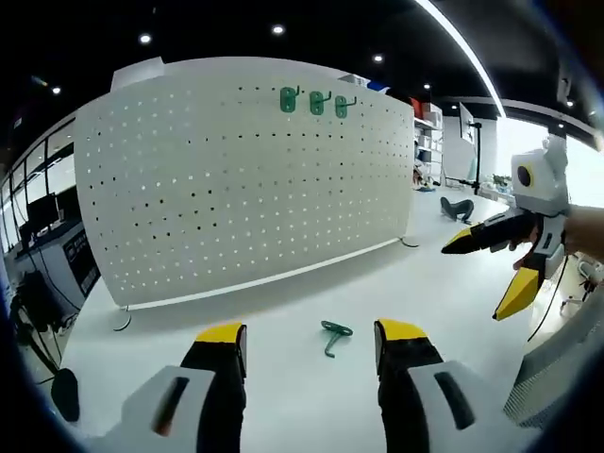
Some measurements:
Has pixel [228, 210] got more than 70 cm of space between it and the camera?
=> No.
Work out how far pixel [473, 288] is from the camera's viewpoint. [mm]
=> Roughly 288 mm.
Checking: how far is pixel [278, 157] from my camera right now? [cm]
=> Roughly 29.4 cm.
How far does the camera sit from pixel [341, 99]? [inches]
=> Roughly 11.9 in.
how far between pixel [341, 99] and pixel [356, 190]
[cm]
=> Roughly 18.2 cm.
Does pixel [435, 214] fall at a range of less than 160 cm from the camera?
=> Yes.
